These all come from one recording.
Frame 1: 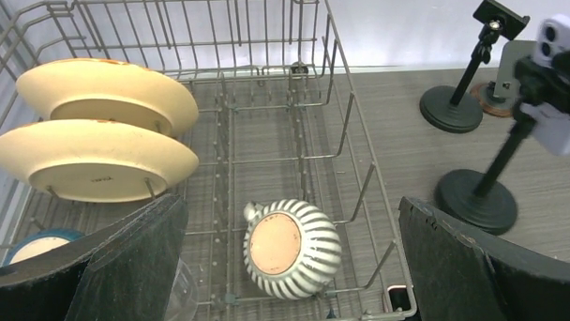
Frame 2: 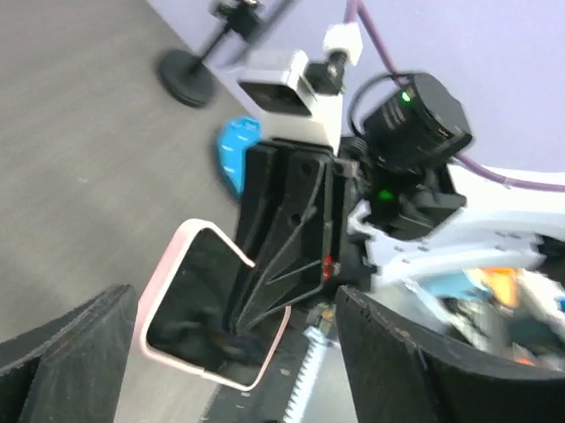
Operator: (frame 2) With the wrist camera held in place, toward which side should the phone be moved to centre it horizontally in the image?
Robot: right
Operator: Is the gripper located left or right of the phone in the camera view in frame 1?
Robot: left
